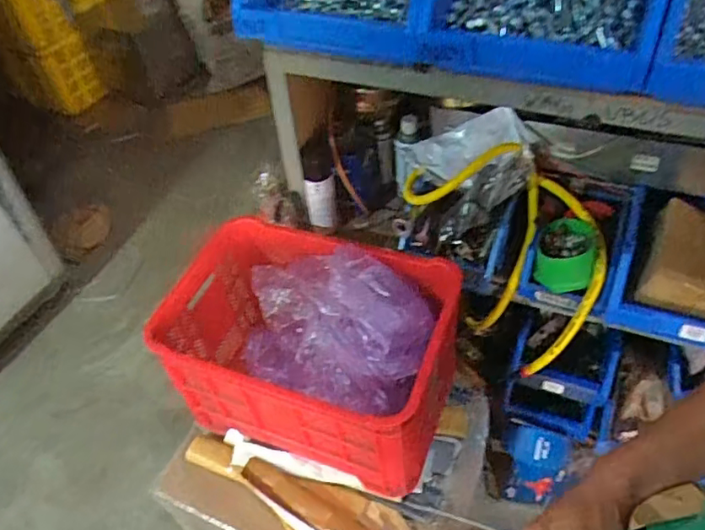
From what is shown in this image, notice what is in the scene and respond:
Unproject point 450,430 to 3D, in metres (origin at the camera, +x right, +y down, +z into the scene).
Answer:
(0.208, 0.350, 1.190)

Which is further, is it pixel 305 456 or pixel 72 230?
pixel 72 230

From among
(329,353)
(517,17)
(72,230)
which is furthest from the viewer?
(72,230)

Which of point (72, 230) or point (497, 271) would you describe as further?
point (72, 230)

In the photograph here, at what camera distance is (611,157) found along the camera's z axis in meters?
1.022

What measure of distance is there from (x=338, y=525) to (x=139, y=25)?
186.1 centimetres

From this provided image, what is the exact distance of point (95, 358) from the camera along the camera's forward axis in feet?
5.670

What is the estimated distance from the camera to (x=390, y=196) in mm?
1272

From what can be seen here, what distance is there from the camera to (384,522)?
1.087m

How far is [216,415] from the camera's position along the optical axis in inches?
44.24

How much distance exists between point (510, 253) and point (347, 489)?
1.899 feet

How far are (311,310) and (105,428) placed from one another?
2.959ft

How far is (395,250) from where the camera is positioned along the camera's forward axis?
111.9cm

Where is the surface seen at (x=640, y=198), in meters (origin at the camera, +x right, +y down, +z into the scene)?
(0.528, -0.121, 1.034)

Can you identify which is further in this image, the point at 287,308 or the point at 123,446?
the point at 123,446

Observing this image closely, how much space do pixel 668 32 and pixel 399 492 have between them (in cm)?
86.1

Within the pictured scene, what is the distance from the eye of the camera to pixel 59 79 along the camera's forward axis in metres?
2.441

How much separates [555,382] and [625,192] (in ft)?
1.344

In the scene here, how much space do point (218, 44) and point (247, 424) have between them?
150.9 cm

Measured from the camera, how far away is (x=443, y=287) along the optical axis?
3.596ft

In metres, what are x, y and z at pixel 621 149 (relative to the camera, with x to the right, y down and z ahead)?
(0.478, -0.205, 1.002)

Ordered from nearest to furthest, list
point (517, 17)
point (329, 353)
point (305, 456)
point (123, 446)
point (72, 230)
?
point (517, 17) < point (329, 353) < point (305, 456) < point (123, 446) < point (72, 230)

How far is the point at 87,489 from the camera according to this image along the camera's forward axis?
4.824 ft
